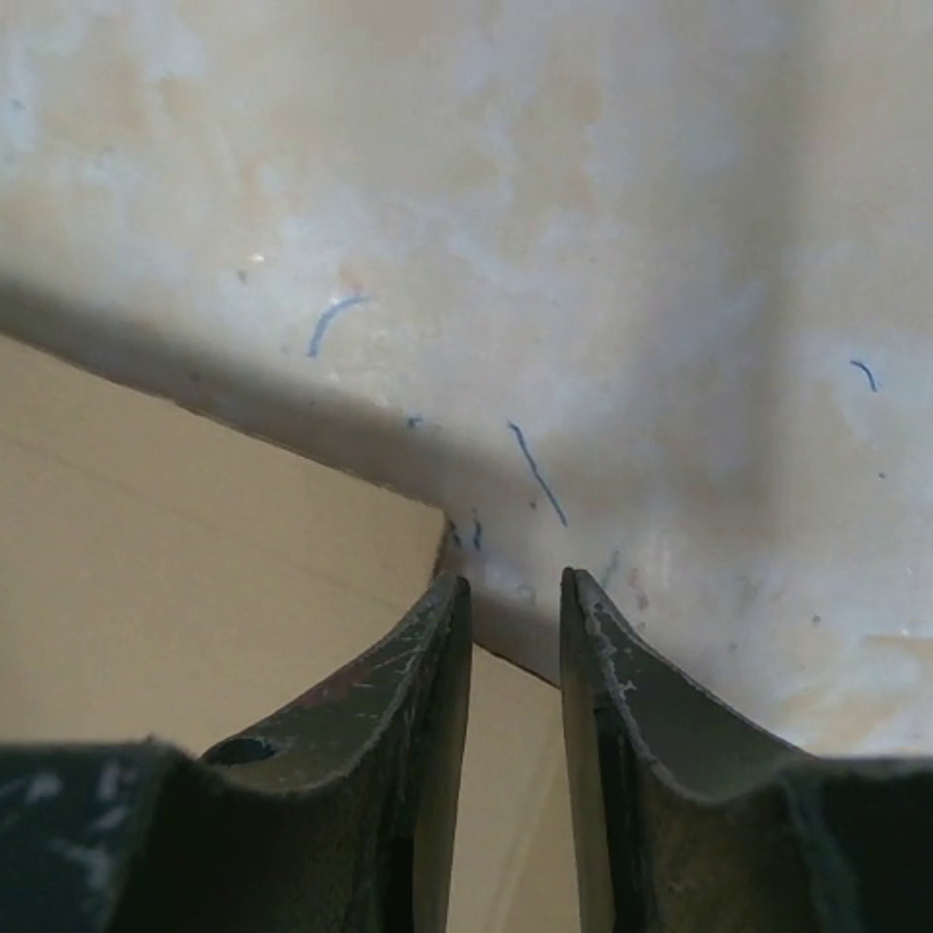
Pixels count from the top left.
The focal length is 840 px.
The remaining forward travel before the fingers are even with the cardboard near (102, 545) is 4.2 cm.
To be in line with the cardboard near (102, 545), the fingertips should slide 10.6 cm to the left.
